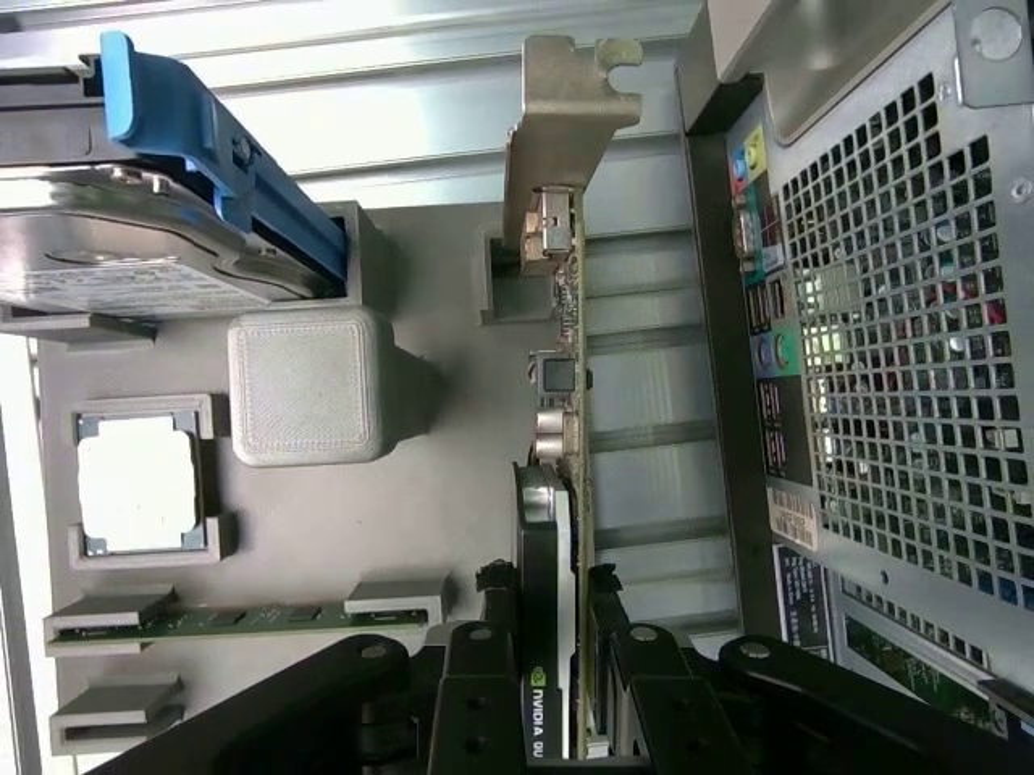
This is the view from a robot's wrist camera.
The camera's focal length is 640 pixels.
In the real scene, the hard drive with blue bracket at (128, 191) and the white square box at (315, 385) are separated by 49 mm, point to point.
